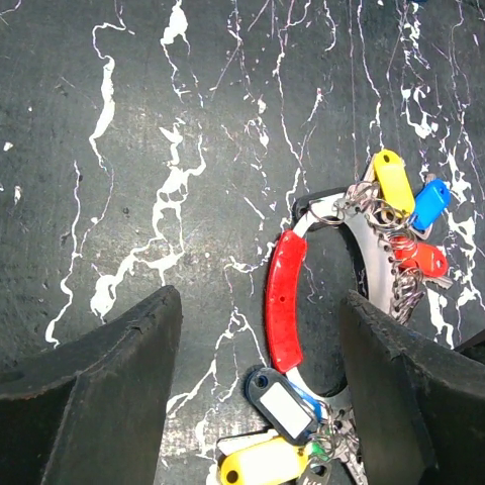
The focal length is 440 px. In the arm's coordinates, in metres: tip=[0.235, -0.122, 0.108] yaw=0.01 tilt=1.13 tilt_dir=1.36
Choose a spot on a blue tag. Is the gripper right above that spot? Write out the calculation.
Blue tag: at (434, 196)
Where the gripper would land: (185, 312)
Error right in the image ≈ 0.177 m
Error up in the image ≈ 0.086 m
Image right, in the arm's axes = (cos(yaw), sin(yaw)) = (cos(0.01), sin(0.01)) = (1.000, 0.010)
Image up, in the arm's axes = (-sin(yaw), cos(yaw)) = (-0.010, 1.000)
Move = error right * image right + error up * image up = 0.177 * (1.000, 0.010) + 0.086 * (-0.010, 1.000) = (0.176, 0.088) m
Goal = tip + move = (0.235, -0.122) + (0.176, 0.088) = (0.411, -0.034) m
Distance to move = sqrt(0.176^2 + 0.088^2) = 0.197 m
Lined up (within 0.02 m)? 0.197 >= 0.02, so no
